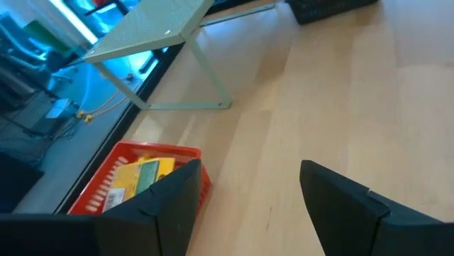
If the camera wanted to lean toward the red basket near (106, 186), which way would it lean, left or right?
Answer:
left
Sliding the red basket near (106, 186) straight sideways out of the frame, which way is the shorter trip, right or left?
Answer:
left
